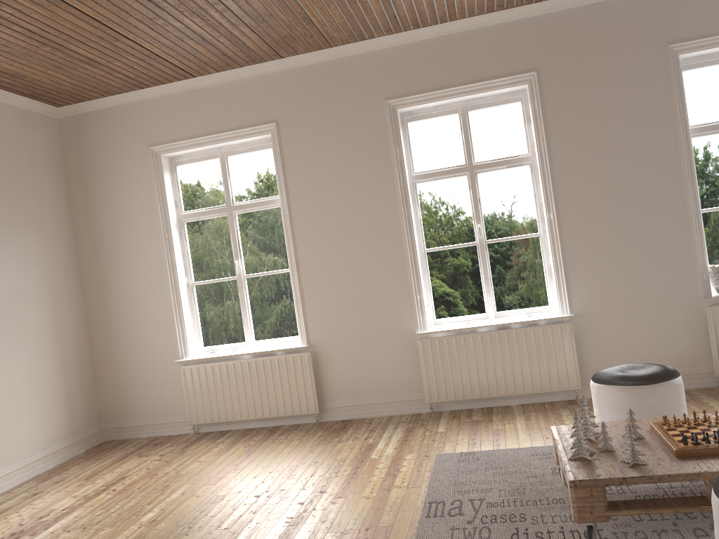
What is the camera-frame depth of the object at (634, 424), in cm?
292.5
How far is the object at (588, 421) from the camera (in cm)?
300.0
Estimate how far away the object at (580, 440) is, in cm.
276.9
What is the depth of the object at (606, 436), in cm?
281.8
